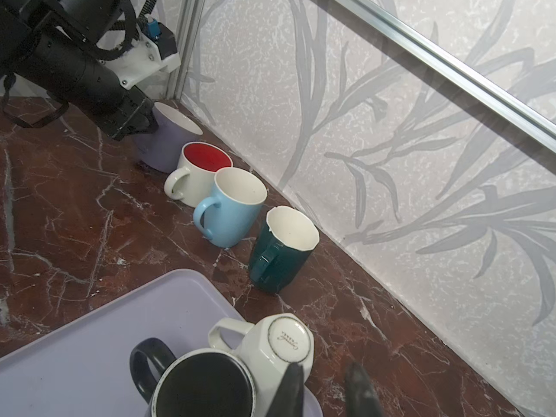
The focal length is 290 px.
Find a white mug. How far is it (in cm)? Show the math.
Location: (189, 183)
Edges: (183, 202), (213, 145)
Apparent size = √((213 - 183)² + (202 - 145)²) = 64 px
Actual size ≈ 10.9 cm
Depth = focal length · actual size / apparent size = 290 · 10.9 / 64 = 49.4 cm
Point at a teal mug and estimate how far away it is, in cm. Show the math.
Location: (289, 236)
Edges: (258, 236), (301, 265)
Apparent size = √((301 - 258)² + (265 - 236)²) = 52 px
Actual size ≈ 7.2 cm
Depth = focal length · actual size / apparent size = 290 · 7.2 / 52 = 40.2 cm
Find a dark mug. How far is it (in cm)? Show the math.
Location: (200, 400)
Edges: (147, 402), (255, 399)
Apparent size = √((255 - 147)² + (402 - 399)²) = 108 px
Actual size ≈ 8.1 cm
Depth = focal length · actual size / apparent size = 290 · 8.1 / 108 = 21.8 cm
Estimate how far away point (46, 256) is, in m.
0.35
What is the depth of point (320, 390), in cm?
39.2
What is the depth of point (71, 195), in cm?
41.8
